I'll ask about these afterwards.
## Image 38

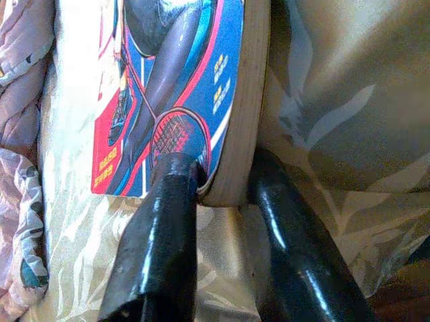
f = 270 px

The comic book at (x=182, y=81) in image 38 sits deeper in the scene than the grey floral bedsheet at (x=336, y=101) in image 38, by 3.0 centimeters.
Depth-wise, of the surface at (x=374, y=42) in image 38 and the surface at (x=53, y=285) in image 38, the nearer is the surface at (x=374, y=42) in image 38.
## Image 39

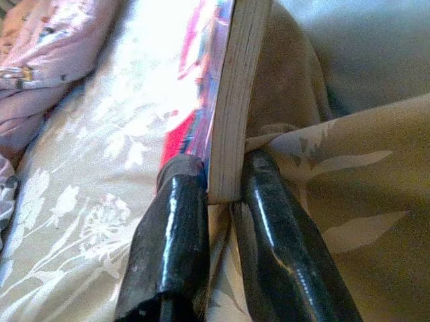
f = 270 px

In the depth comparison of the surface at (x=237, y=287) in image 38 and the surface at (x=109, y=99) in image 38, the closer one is the surface at (x=237, y=287) in image 38.
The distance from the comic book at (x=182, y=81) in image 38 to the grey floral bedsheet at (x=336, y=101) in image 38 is 5.9 centimeters.
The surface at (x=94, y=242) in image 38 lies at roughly 21.3 centimeters from the camera.
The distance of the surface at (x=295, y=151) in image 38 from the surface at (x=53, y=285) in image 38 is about 32.2 centimeters.
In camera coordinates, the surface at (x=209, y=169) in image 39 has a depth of 7.6 centimeters.
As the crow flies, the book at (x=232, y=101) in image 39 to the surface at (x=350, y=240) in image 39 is 5.4 centimeters.
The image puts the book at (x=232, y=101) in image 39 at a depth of 7.4 centimeters.
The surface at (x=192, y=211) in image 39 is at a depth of 6.3 centimeters.
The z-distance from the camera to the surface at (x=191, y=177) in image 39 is 7.3 centimeters.
